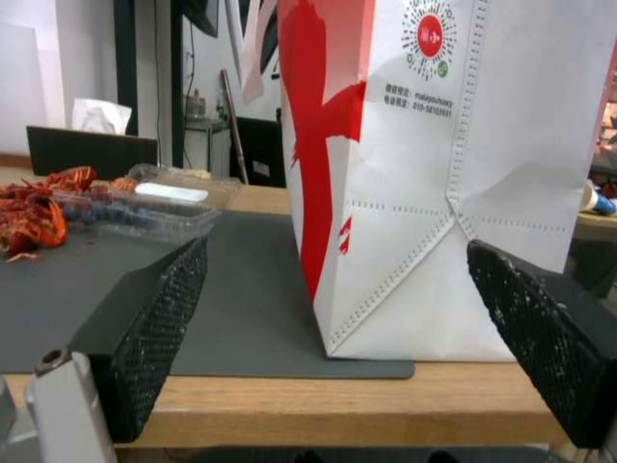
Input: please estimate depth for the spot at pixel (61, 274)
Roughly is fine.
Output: 32 centimeters
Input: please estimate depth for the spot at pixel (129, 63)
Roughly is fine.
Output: 87 centimeters
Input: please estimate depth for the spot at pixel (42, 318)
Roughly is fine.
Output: 26 centimeters
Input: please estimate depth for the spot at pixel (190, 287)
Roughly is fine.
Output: 10 centimeters
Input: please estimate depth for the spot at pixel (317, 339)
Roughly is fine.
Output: 27 centimeters
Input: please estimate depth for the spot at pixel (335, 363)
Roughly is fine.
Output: 24 centimeters
